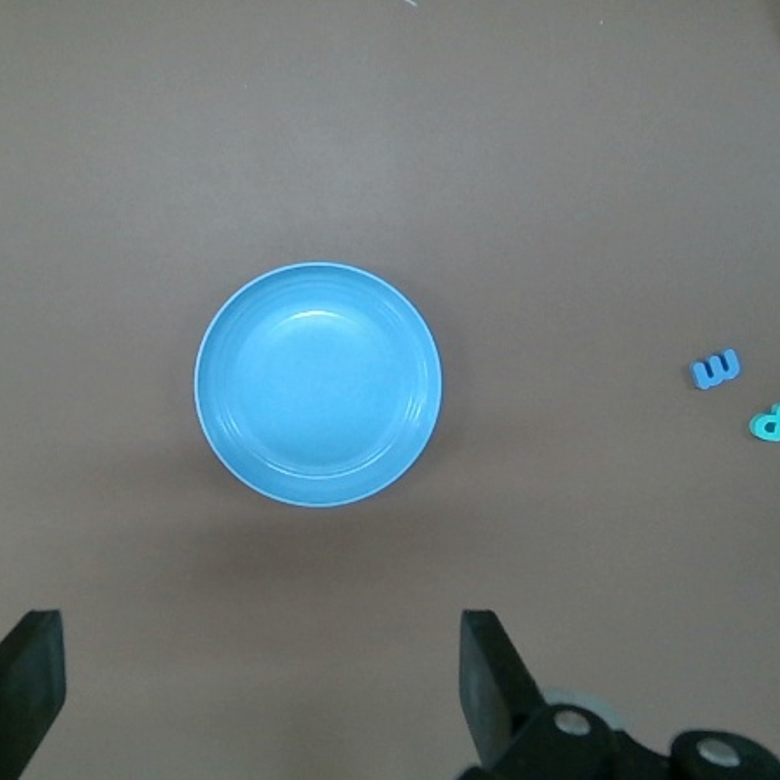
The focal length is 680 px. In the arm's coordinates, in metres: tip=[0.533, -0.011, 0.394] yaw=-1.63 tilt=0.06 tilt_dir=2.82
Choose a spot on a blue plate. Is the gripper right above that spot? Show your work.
Blue plate: at (318, 362)
Spot straight below the gripper: (301, 376)
Error right in the picture ≈ 0.015 m
Error up in the picture ≈ 0.012 m
Picture right, in the arm's axes = (cos(yaw), sin(yaw)) = (cos(-1.63), sin(-1.63)) = (-0.059, -0.998)
Picture up, in the arm's axes = (-sin(yaw), cos(yaw)) = (0.998, -0.059)
Move = error right · picture right + error up · picture up = 0.015 · (-0.059, -0.998) + 0.012 · (0.998, -0.059) = (0.011, -0.016) m
New position = tip + move = (0.533, -0.011) + (0.011, -0.016) = (0.544, -0.027) m
Distance to move = √(0.011² + (-0.016)²) = 0.019 m
Lined up (within 0.02 m)? 0.019 < 0.02, so yes
